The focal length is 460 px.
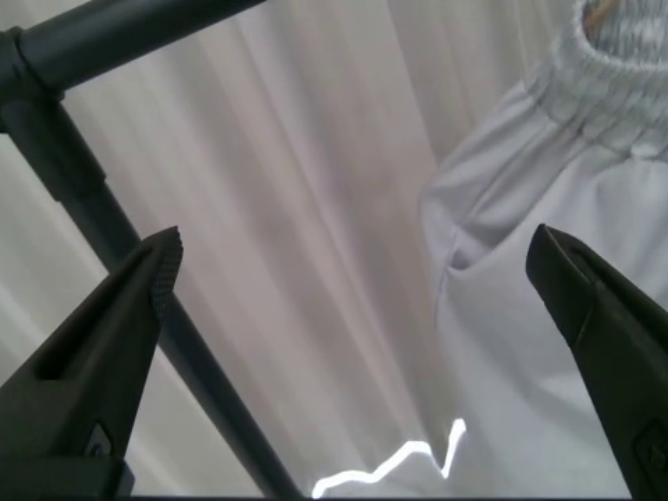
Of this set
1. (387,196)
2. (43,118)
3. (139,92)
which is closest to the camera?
(43,118)

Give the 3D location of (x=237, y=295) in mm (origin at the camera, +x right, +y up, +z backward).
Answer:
(-190, -90, -882)

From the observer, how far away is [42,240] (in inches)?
29.38

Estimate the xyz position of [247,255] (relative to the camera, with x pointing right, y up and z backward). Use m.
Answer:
(-0.165, -0.010, -0.852)

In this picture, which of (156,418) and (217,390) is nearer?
(217,390)

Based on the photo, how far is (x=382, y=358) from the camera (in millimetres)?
1021

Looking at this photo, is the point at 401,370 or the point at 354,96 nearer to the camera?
the point at 354,96

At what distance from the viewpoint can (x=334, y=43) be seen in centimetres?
73.5

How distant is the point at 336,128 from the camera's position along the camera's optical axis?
2.608 ft

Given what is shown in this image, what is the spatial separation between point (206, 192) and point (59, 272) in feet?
0.969

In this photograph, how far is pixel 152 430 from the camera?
94.6cm

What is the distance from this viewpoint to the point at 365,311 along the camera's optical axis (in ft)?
3.143

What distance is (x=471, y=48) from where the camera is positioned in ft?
2.576

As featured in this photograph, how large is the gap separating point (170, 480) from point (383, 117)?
0.923 metres

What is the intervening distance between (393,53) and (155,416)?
2.784ft

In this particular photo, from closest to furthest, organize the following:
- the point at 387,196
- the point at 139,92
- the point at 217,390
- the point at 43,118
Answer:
the point at 43,118 → the point at 217,390 → the point at 139,92 → the point at 387,196

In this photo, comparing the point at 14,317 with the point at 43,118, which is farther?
the point at 14,317

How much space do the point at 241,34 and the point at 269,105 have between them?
0.376 feet

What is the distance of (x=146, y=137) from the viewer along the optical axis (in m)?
0.724

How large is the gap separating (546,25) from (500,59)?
3.60 inches

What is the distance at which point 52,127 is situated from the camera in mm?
187

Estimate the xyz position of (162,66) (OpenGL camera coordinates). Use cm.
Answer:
(-26.6, 28.6, -68.8)

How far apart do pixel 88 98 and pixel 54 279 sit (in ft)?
1.060
